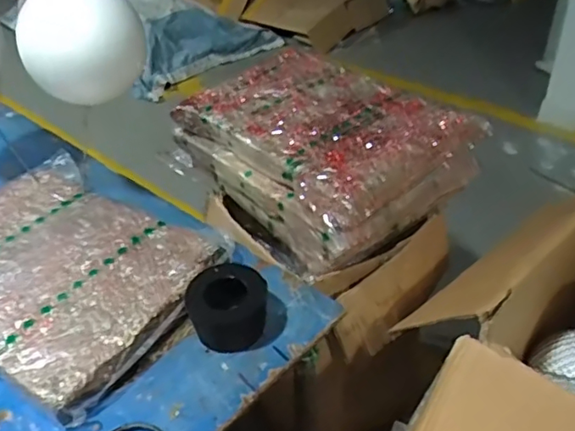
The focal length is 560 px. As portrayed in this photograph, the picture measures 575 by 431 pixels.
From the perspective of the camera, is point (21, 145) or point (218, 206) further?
point (21, 145)

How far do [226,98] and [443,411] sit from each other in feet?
2.550

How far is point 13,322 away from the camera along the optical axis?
2.685 ft

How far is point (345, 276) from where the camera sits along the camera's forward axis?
1027mm

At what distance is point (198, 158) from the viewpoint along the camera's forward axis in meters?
1.230

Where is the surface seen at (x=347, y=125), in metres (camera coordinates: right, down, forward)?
(0.118, -0.176, 1.095)

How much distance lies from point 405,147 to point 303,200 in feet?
0.735

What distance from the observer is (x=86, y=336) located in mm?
788

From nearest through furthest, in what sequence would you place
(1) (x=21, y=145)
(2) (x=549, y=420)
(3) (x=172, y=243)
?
(2) (x=549, y=420) < (3) (x=172, y=243) < (1) (x=21, y=145)

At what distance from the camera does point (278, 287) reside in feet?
2.997

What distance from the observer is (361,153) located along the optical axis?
1.019 metres

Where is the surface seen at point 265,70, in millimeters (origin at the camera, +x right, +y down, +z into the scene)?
(-52, -345, 1329)

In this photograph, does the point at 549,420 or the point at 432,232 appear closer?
the point at 549,420

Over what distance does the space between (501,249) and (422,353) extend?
14.48 inches

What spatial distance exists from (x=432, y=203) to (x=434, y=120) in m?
0.164

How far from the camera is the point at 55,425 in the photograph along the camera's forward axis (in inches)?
28.78

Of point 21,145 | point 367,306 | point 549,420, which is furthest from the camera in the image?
point 21,145

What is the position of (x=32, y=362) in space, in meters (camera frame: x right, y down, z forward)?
(-0.348, 0.201, 0.759)

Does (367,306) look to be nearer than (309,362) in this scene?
No

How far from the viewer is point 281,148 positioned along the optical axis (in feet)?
3.426

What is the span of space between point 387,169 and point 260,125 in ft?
0.940

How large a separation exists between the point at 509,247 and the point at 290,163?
2.170 feet

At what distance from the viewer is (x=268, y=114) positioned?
115.8cm
